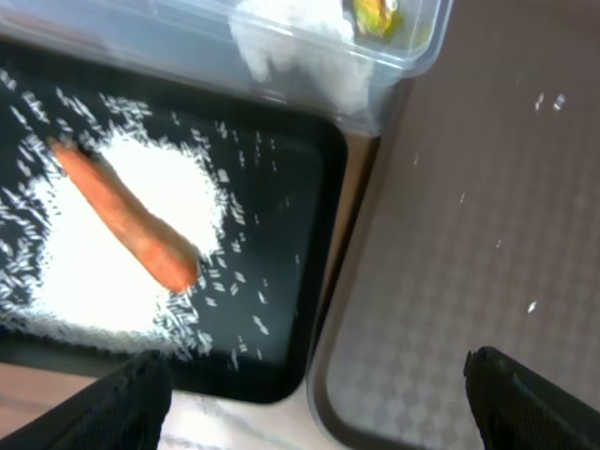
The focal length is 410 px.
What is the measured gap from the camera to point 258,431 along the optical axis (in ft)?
0.914

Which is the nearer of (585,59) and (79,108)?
(79,108)

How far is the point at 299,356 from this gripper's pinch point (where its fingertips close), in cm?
18.6

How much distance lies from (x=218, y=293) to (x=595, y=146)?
32.9cm

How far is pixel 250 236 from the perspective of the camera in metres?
0.293

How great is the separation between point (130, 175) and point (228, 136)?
0.242 ft

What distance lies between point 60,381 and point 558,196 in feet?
1.284

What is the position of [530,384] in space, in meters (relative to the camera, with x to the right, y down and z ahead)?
(0.043, 0.030, 0.073)

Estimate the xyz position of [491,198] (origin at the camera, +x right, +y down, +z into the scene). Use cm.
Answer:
(15.2, -2.1, 31.4)

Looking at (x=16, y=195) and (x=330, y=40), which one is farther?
(x=16, y=195)

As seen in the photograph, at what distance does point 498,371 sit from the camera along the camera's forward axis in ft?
0.268

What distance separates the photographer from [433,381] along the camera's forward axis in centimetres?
29.3

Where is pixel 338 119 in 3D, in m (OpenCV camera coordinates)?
(0.029, -0.080, 0.307)

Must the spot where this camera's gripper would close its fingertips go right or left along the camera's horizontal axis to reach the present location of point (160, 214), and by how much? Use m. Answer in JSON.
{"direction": "left", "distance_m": 0.100}

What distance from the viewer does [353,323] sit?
292 mm

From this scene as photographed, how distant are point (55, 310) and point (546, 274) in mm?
359

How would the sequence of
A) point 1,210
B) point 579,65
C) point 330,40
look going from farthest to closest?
point 579,65 → point 1,210 → point 330,40

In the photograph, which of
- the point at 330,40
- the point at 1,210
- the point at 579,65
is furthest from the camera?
the point at 579,65

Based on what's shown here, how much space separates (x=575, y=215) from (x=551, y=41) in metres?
0.150

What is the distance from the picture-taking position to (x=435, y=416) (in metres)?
0.291

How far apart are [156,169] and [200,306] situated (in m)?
0.102

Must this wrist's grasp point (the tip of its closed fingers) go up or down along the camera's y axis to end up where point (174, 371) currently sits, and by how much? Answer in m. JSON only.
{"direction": "down", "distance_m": 0.065}

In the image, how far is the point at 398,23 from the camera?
27.1cm

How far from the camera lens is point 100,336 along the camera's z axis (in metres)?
0.274

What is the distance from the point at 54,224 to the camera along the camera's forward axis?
0.281m

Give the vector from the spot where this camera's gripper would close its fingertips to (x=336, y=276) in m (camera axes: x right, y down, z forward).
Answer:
(0.024, 0.004, 0.199)
